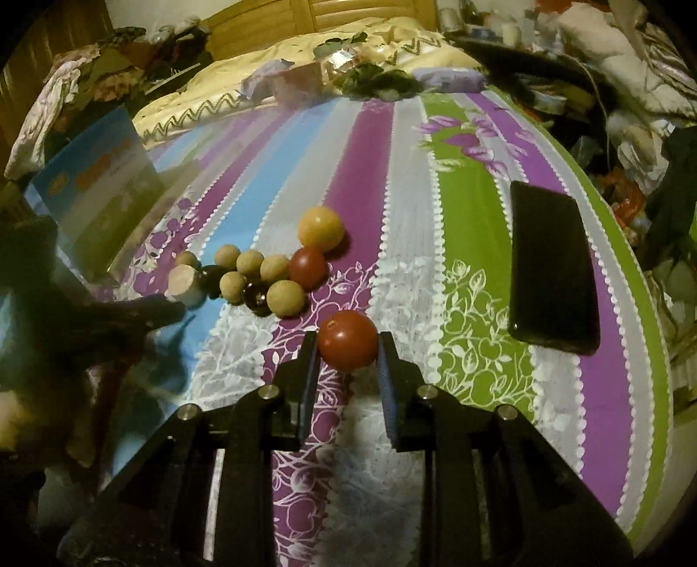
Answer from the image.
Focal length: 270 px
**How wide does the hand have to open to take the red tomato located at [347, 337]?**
Somewhere near 2.5cm.

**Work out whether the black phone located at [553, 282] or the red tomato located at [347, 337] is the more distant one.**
The black phone lies farther out.

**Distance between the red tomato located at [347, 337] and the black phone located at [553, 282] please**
About 15.3cm apart.

